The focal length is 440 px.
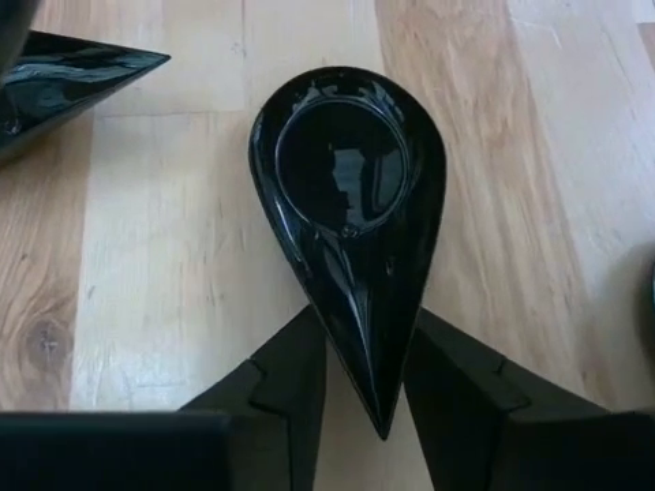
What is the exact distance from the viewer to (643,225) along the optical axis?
0.13 m

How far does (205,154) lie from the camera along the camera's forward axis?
0.415 feet

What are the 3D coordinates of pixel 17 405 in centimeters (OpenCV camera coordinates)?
(-7.3, 3.8, 10.2)

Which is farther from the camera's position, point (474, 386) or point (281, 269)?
point (281, 269)

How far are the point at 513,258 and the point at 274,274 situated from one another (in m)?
0.07

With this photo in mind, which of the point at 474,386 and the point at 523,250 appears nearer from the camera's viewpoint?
the point at 474,386

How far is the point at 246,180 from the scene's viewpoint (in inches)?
4.91

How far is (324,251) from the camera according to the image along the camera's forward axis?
0.10 m

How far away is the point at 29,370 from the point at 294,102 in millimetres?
91

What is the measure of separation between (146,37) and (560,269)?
142 millimetres

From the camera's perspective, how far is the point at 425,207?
10.0cm

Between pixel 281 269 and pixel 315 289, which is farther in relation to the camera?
pixel 281 269

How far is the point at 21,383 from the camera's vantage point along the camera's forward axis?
104 millimetres

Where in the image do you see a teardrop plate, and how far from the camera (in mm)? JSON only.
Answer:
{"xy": [348, 205], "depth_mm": 99}

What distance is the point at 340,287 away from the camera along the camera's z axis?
0.09m

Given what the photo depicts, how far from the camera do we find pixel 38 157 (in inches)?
4.84

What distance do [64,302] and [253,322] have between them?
48mm

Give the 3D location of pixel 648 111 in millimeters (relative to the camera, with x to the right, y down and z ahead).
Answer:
(103, -43, 141)
